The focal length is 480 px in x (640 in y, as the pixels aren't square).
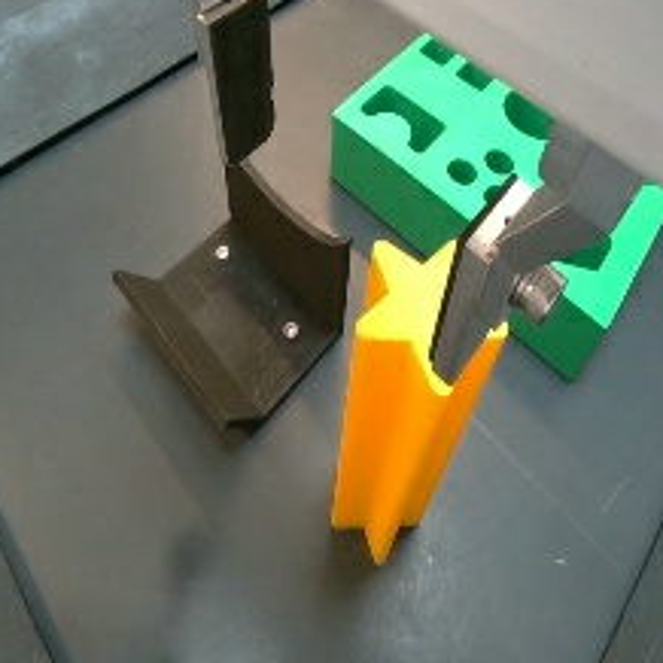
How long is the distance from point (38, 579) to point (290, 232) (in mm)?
216

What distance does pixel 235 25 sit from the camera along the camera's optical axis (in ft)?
0.476

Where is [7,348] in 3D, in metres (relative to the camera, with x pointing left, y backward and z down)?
(0.228, -0.324, 0.009)

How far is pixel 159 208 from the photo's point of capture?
39.0 cm

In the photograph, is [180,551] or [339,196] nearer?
[180,551]

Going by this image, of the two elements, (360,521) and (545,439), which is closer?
(360,521)

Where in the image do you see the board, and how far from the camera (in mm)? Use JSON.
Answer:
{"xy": [390, 190], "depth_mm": 372}

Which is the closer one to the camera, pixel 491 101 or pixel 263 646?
pixel 263 646

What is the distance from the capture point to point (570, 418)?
1.065 feet

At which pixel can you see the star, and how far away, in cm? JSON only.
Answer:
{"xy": [396, 402], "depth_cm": 18.7}

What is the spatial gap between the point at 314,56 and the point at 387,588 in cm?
40.3

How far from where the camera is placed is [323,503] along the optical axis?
0.950 ft

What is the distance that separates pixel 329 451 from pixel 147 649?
131mm

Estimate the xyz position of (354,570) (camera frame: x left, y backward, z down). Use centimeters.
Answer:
(-1.3, -27.4, 10.3)

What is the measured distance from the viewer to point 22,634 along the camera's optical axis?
0.236 meters

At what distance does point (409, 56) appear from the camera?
0.418 metres

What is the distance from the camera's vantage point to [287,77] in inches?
18.85

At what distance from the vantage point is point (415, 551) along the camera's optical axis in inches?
11.02

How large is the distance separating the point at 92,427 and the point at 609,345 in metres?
0.365
